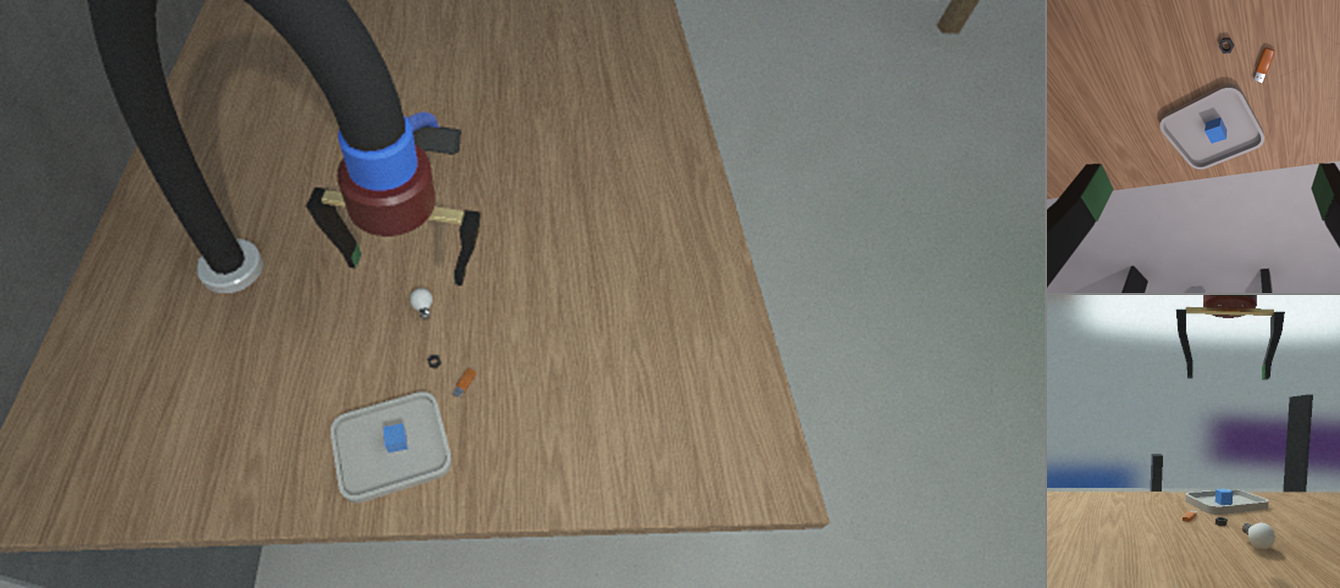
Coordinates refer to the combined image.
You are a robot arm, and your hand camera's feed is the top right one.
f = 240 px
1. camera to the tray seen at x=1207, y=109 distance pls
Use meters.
0.347
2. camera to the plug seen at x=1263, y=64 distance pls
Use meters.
0.288
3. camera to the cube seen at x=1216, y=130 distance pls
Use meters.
0.337
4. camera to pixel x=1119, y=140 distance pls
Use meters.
0.412
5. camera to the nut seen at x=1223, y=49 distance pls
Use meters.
0.288
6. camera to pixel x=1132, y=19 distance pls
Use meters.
0.294
